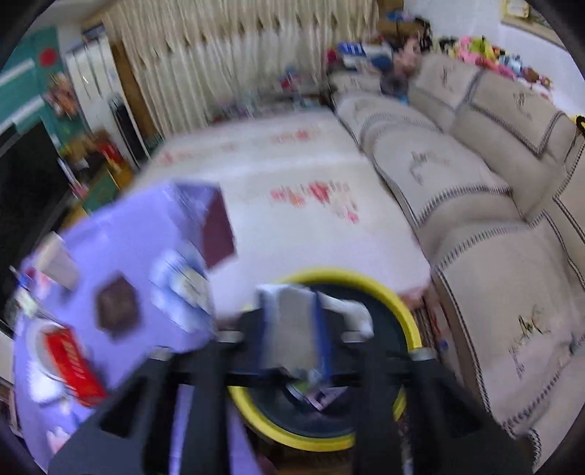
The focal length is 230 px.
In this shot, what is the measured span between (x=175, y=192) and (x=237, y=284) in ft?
1.762

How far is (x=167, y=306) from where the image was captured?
0.760 ft

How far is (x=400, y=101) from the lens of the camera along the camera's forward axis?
54.03 inches

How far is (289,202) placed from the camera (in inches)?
43.69

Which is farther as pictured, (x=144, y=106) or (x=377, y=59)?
(x=144, y=106)

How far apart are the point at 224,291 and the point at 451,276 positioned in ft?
2.616

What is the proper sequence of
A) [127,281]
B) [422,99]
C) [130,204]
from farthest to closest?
[422,99] → [130,204] → [127,281]

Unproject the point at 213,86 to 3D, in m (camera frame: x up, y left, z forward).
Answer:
(1.781, 0.896, 2.056)

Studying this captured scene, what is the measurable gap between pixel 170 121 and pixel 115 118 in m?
0.766

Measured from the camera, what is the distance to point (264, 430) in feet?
0.568

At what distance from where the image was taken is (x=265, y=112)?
6.548ft

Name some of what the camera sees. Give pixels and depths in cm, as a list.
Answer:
- yellow-rimmed bin (410, 325): 22.9 cm

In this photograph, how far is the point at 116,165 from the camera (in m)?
1.688

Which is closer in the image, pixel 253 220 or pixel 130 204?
pixel 130 204

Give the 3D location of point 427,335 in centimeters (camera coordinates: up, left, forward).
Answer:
(-41.5, -58.8, 77.0)

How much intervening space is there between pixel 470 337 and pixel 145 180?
219.7cm

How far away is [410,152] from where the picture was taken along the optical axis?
84.4 cm

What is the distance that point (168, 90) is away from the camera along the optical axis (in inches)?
74.69
